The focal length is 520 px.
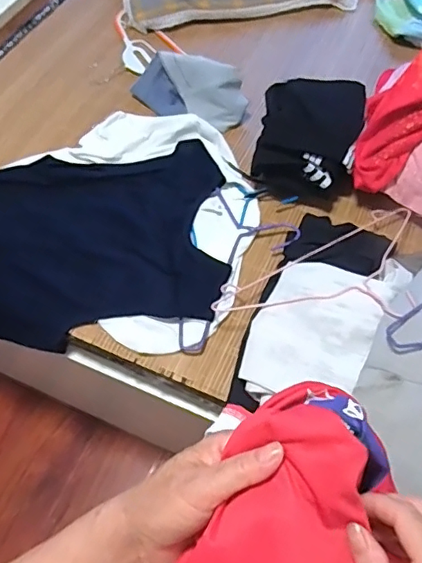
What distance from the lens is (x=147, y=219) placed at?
89.9 centimetres

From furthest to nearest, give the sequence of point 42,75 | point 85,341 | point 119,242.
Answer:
point 42,75 → point 119,242 → point 85,341

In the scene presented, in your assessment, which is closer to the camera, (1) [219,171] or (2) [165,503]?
(2) [165,503]

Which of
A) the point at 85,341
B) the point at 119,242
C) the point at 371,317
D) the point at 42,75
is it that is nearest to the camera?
the point at 371,317

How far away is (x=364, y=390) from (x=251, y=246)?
0.323m

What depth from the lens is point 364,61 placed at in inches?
42.85

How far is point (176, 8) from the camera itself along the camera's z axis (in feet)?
3.690

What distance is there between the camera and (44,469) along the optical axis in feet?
3.666

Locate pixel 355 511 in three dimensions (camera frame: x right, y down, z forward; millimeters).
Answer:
(92, 145, 336)

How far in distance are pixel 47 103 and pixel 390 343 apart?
31.73 inches

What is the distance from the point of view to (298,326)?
0.714m

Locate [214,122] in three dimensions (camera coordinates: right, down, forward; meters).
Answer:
(0.007, -0.305, 0.985)

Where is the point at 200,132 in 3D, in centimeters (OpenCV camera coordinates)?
(-2.0, -27.7, 95.9)

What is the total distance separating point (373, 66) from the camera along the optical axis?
107.7 centimetres

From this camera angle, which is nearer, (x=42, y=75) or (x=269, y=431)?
(x=269, y=431)

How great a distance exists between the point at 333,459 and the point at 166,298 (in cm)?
54.3

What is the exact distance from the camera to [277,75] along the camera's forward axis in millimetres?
1062

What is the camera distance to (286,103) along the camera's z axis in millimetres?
885

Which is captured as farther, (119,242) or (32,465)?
(32,465)

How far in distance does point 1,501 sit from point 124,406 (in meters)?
0.293

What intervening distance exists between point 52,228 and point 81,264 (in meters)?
0.083

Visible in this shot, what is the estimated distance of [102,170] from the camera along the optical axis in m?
0.944

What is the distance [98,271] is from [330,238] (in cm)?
38.8
